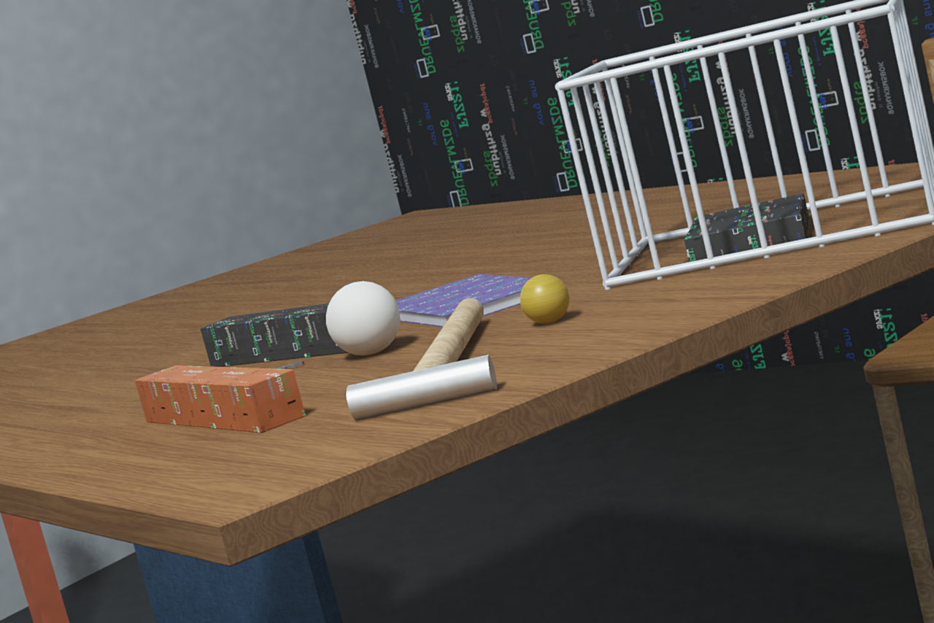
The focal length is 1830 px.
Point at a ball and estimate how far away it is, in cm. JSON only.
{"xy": [363, 318], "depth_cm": 161.6}
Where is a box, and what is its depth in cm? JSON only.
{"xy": [269, 336], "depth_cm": 174.5}
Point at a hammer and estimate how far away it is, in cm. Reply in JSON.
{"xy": [430, 372], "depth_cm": 136.6}
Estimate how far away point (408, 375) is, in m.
1.371
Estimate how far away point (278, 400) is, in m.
1.435
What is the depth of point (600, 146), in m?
1.761
